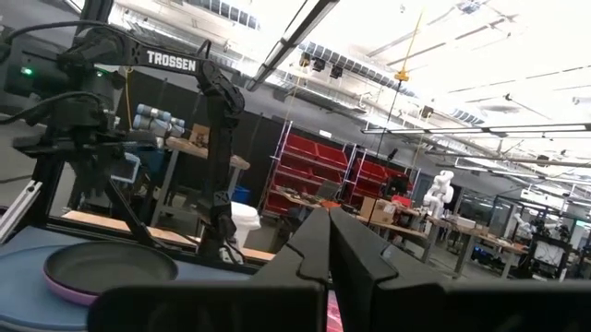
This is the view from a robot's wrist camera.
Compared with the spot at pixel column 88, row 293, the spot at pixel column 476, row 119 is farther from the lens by 4.01 m.
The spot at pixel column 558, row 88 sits 3.42 m from the camera.
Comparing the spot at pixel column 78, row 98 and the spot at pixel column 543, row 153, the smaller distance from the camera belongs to the spot at pixel column 78, row 98.
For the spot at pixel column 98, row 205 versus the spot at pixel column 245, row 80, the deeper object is the spot at pixel column 245, row 80.
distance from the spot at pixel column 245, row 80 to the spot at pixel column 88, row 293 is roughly 4.39 m
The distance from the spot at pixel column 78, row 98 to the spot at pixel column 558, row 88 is 4.55 m.
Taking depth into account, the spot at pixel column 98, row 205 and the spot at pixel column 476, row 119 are 4.85 m apart.
